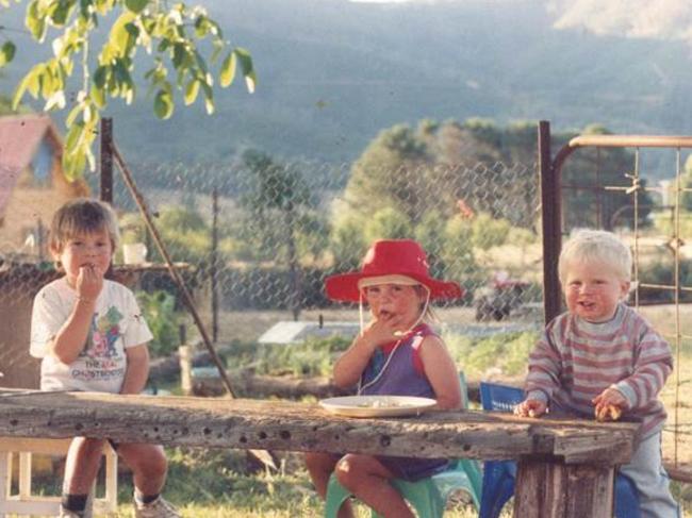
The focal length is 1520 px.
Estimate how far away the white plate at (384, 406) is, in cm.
382.4
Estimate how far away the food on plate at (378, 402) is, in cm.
391.0
